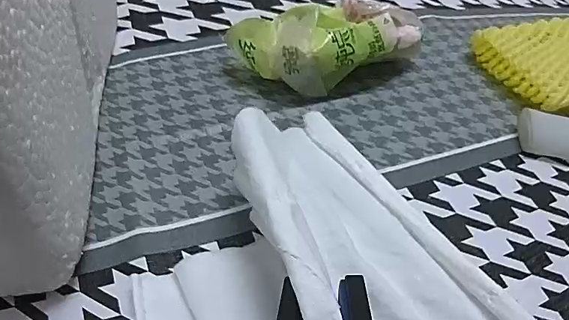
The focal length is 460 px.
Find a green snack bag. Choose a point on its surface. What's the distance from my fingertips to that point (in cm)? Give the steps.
Where the fingertips would meet: at (320, 291), depth ≈ 13.1 cm
Green snack bag: at (318, 47), depth ≈ 18.3 cm
Forward = object depth - fingertip depth = 18.3 - 13.1 = 5.2 cm
Right of the fingertips ≈ -0.1 cm
Down from the fingertips ≈ -8.5 cm
Distance = sqrt(forward^2 + right^2 + down^2) = sqrt(5.2^2 + (-0.1)^2 + (-8.5)^2) = 10.0 cm
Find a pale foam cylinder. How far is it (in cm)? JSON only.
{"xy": [566, 133], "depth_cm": 19.2}
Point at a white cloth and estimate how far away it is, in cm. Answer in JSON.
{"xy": [356, 219], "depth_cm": 15.3}
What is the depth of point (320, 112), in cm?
19.9
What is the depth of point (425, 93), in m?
0.217
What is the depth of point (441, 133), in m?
0.198
